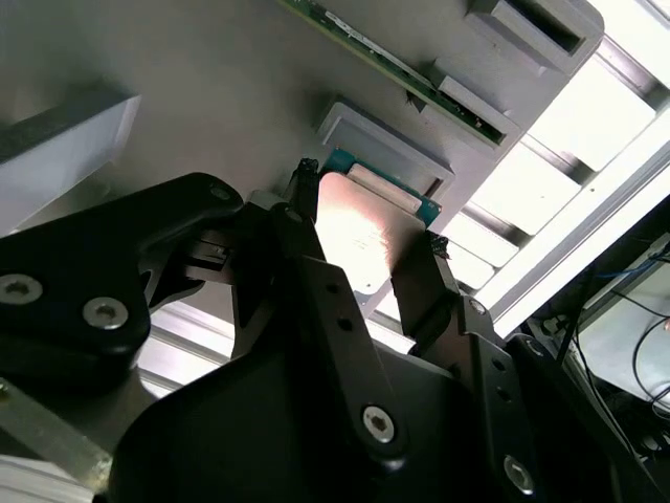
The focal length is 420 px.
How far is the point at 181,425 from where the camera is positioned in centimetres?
5.7

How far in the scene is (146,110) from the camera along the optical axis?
0.168 metres

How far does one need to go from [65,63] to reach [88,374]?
0.151 m

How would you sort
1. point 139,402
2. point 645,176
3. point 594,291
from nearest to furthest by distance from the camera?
point 139,402 → point 645,176 → point 594,291

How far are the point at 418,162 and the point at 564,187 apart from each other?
77 mm

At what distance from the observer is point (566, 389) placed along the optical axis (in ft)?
0.315

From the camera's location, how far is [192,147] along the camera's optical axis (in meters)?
0.176

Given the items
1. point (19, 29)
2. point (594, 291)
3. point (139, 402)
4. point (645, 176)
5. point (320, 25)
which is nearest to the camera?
point (139, 402)

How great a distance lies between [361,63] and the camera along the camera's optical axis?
15.7 centimetres

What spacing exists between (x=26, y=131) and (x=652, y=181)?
243 mm

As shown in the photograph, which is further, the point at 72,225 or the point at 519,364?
the point at 519,364

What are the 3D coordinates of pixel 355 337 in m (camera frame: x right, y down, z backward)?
(0.004, 0.016, -0.077)

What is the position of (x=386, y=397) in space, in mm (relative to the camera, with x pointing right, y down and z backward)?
(9, 24, -68)

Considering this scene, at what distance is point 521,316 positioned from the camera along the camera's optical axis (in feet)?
0.758

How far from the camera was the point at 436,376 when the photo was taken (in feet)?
0.290

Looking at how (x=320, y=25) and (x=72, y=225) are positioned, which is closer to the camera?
(x=72, y=225)

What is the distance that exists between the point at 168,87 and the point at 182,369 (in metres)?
0.172

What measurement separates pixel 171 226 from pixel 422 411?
63 millimetres

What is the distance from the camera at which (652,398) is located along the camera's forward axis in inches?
52.30

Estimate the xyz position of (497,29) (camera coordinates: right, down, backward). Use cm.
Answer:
(5.7, -7.6, -14.3)

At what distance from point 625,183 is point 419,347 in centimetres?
13.9

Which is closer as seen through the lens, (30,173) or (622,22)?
(30,173)

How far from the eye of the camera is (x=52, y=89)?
16.5cm
